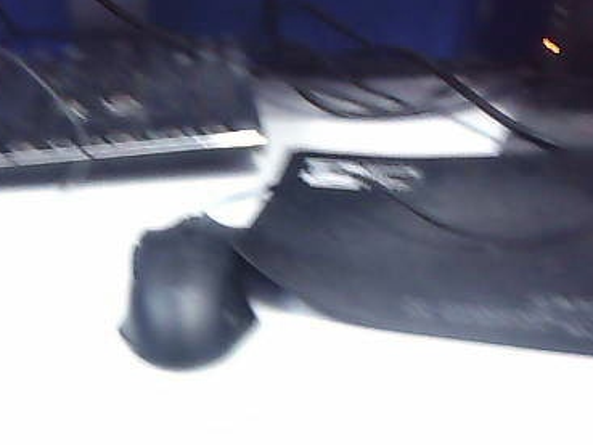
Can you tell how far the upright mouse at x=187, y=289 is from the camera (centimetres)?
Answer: 33.6
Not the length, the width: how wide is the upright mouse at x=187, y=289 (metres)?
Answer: 0.055
